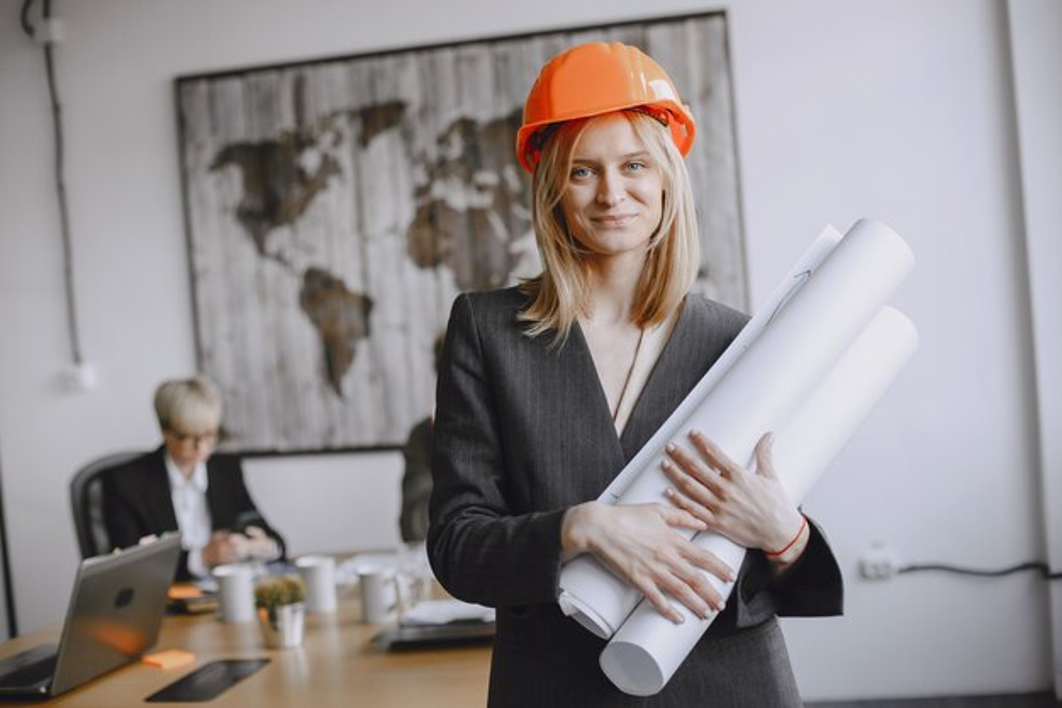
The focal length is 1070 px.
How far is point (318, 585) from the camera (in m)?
2.441
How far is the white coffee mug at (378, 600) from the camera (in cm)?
230.3
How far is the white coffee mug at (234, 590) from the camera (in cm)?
244.1
